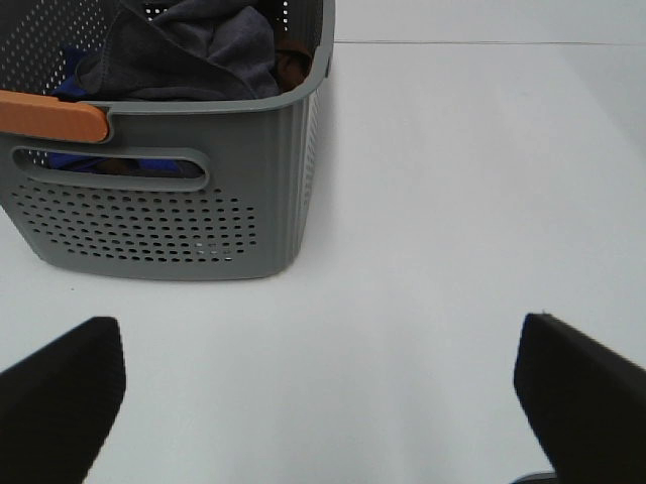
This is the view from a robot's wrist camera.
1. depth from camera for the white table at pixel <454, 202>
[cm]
50.7
